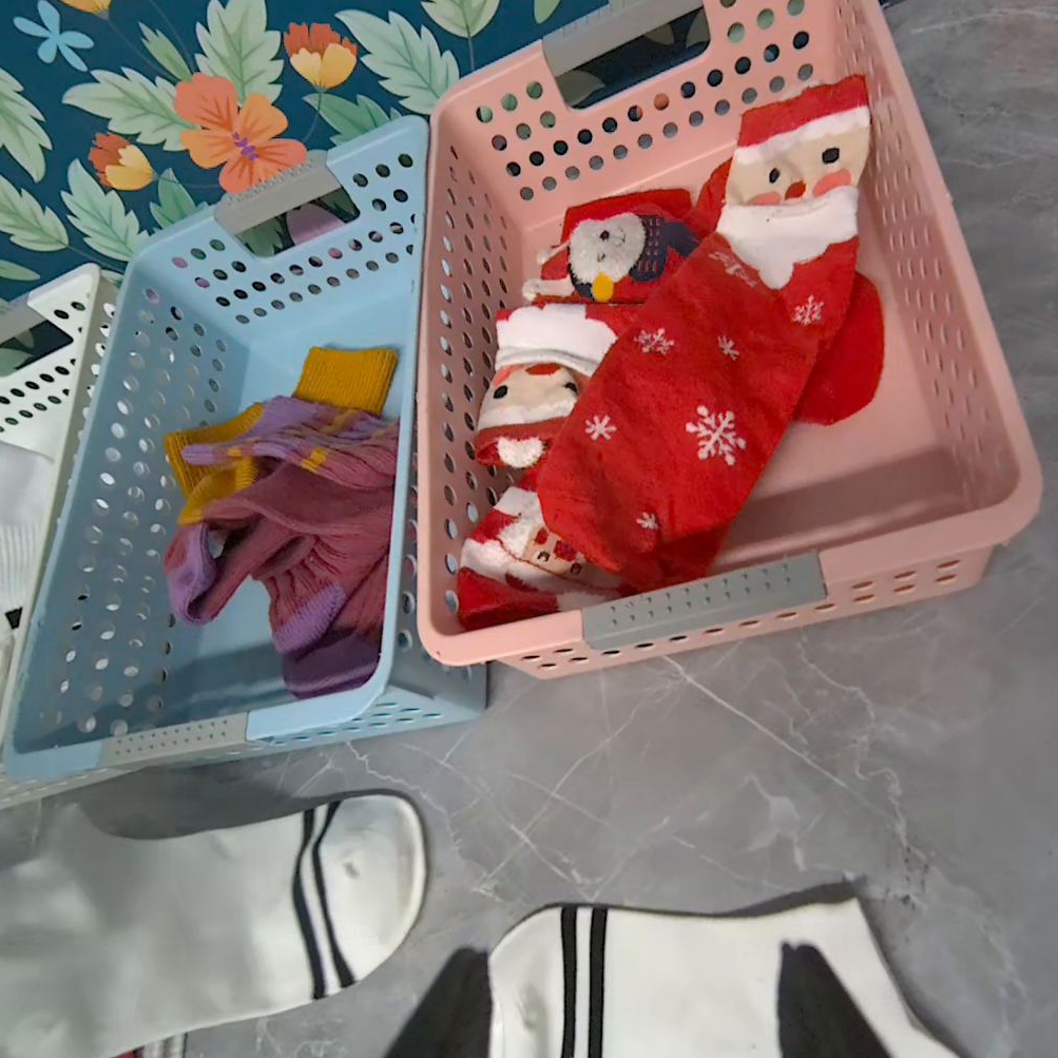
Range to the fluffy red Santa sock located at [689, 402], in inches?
11.5 in.
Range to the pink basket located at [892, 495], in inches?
11.8 in.
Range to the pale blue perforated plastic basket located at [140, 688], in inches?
14.8 in.
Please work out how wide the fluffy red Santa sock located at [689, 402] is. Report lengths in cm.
7.3 cm.
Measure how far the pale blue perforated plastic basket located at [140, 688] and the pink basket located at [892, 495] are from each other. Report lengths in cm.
38.7 cm.
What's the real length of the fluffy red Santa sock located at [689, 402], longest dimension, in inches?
8.9 in.
